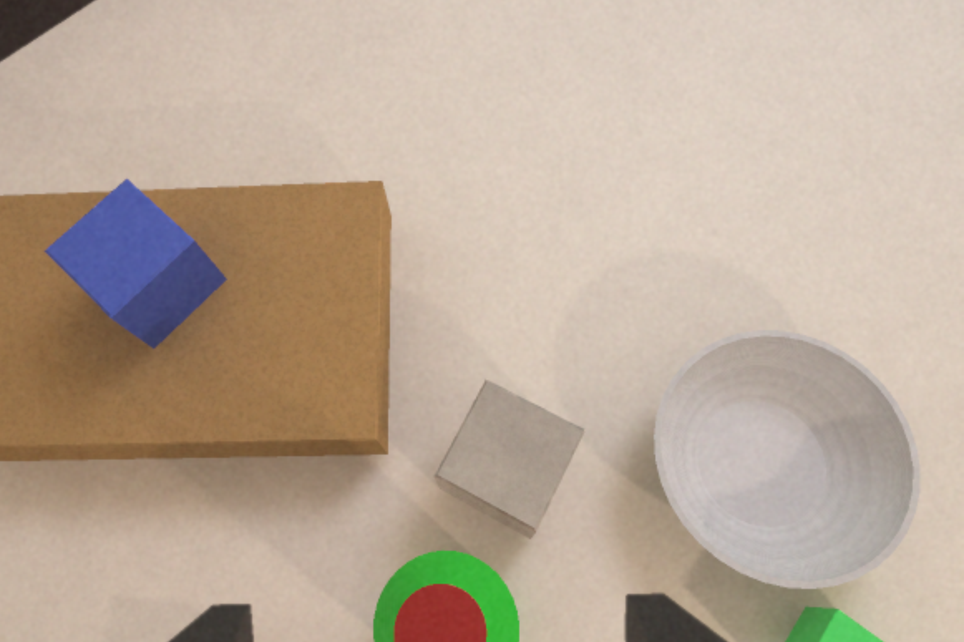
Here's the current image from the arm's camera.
On which side, left or right, of the fingers is the box located at (219, 367)? Answer in JSON. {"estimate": "left"}
I'd like to know the vertical offset, gripper frame, from my fingers' line to the bottle located at (445, 626). Use centimeters. Answer in JSON. Use signs: + is up. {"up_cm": -7.9}
Work out where to send the fingers, relative to themselves, to reach the cube located at (136, 264). Use centimeters. Answer in JSON. Use signs: + is right and up and forward. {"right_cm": -13.0, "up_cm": 1.9, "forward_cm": 22.5}
Which is closer to the gripper's jaws: the bowl located at (787, 458), or the cube located at (508, 458)? Answer in JSON. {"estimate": "cube"}
Is the box located at (219, 367) still farther away than 30 centimeters along the line the tool tip is pointing? Answer in JSON. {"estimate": false}
